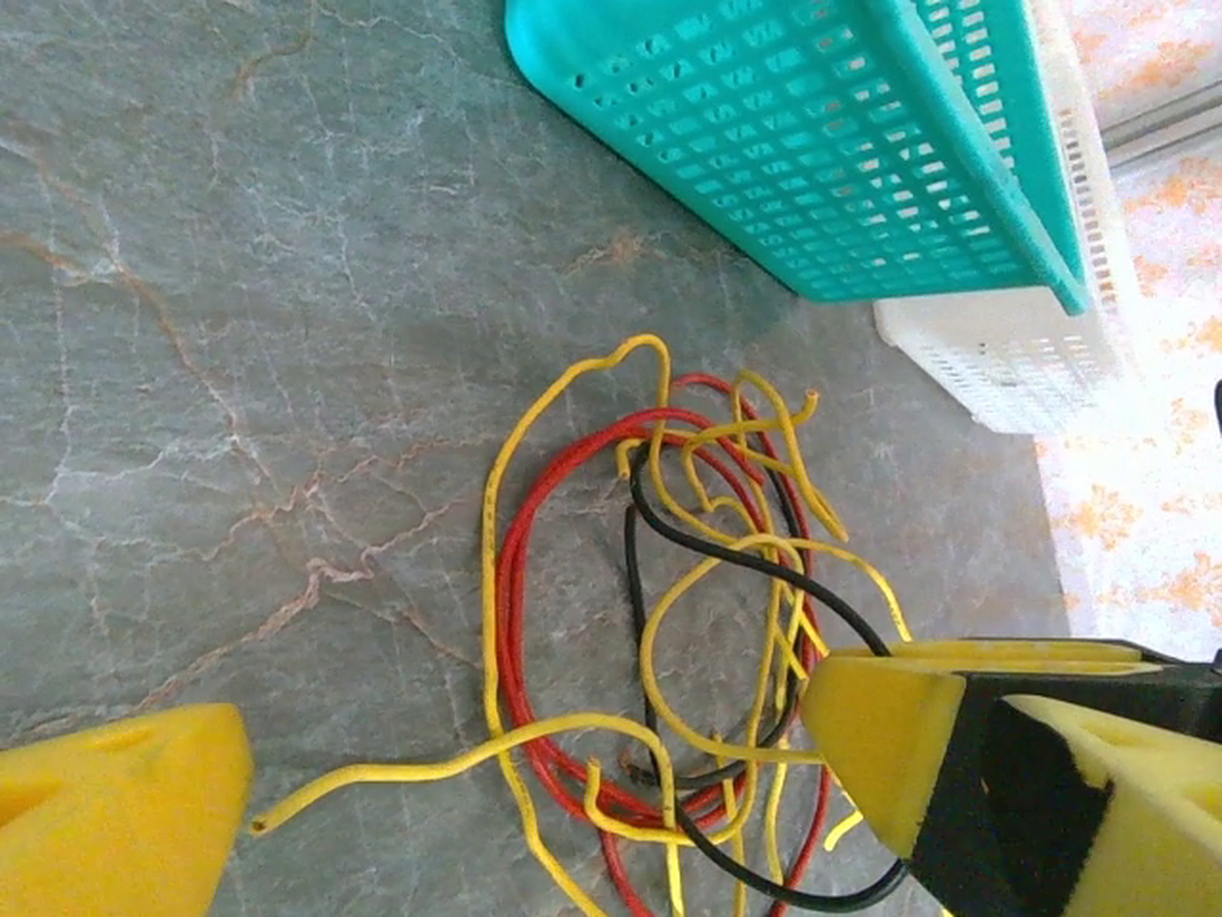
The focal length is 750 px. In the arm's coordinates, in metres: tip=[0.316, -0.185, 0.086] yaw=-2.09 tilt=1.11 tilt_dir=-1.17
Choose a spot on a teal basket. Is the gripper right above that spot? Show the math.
Teal basket: pixel (863, 142)
Going straight down, the gripper lands at: (306, 736)
Offset right in the picture ≈ 0.106 m
Offset up in the picture ≈ 0.161 m
Picture right, in the arm's axes = (cos(yaw), sin(yaw)) = (cos(-2.09), sin(-2.09)) = (-0.496, -0.868)
Picture up, in the arm's axes = (-sin(yaw), cos(yaw)) = (0.868, -0.496)
Move = offset right * picture right + offset up * picture up = 0.106 * (-0.496, -0.868) + 0.161 * (0.868, -0.496) = (0.087, -0.172) m
Goal = tip + move = (0.316, -0.185) + (0.087, -0.172) = (0.403, -0.357) m
Distance to move = sqrt(0.087^2 + (-0.172)^2) = 0.193 m
Lined up (within 0.02 m)? 0.193 >= 0.02, so no
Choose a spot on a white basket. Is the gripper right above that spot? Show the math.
White basket: pixel (1028, 367)
Going straight down, the gripper lands at: (306, 736)
Offset right in the picture ≈ 0.343 m
Offset up in the picture ≈ 0.179 m
Picture right, in the arm's axes = (cos(yaw), sin(yaw)) = (cos(-2.09), sin(-2.09)) = (-0.496, -0.868)
Picture up, in the arm's axes = (-sin(yaw), cos(yaw)) = (0.868, -0.496)
Move = offset right * picture right + offset up * picture up = 0.343 * (-0.496, -0.868) + 0.179 * (0.868, -0.496) = (-0.015, -0.387) m
Goal = tip + move = (0.316, -0.185) + (-0.015, -0.387) = (0.301, -0.572) m
Distance to move = sqrt((-0.015)^2 + (-0.387)^2) = 0.387 m
Lined up (within 0.02 m)? 0.387 >= 0.02, so no
